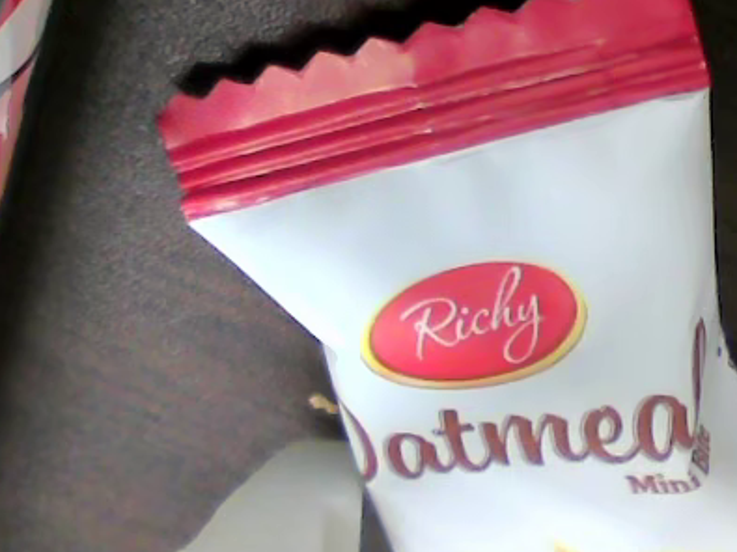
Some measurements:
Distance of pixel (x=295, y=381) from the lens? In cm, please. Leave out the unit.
13
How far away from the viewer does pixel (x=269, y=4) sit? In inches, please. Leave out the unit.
4
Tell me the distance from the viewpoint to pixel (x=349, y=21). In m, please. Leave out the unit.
0.11
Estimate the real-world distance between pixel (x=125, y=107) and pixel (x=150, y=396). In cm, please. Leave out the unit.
3
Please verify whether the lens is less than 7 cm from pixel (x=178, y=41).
No
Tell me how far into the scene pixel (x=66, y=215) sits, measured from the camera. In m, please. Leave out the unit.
0.12
